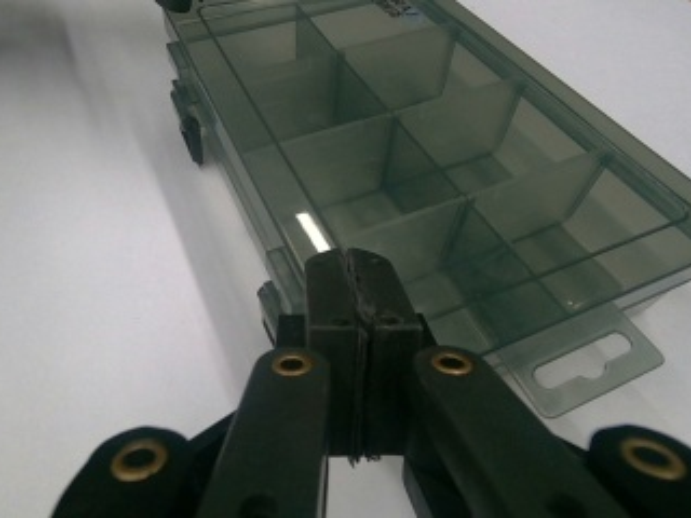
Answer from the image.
<question>depth of the spot at pixel (320,48) relative to the spot at pixel (525,277), how much more
(in cm) Just the number.</question>
<answer>7.9</answer>
<question>Quick one: depth of the spot at pixel (223,331)? (in cm) Just the number.</question>
<answer>16.8</answer>
<question>What depth does the camera see the spot at pixel (184,298) at? (in cm) Just the number.</question>
<answer>17.4</answer>
<question>Does the spot at pixel (689,78) sit beyond the 12 cm mark from the camera? (Y/N)</question>
<answer>Y.</answer>
